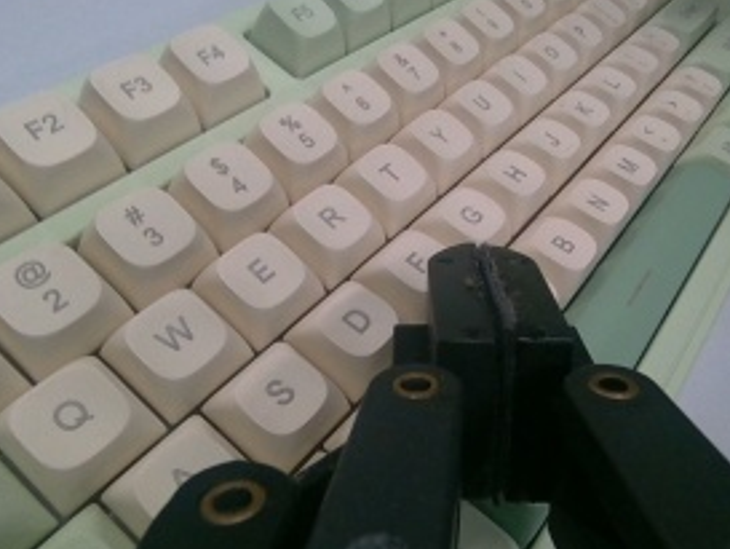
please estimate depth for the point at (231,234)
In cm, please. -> 11.2
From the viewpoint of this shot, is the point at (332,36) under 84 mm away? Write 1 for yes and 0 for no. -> 0
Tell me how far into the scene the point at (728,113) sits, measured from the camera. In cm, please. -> 16.8
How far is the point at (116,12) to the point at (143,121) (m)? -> 0.103
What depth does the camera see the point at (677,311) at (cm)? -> 12.6
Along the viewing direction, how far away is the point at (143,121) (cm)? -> 11.7
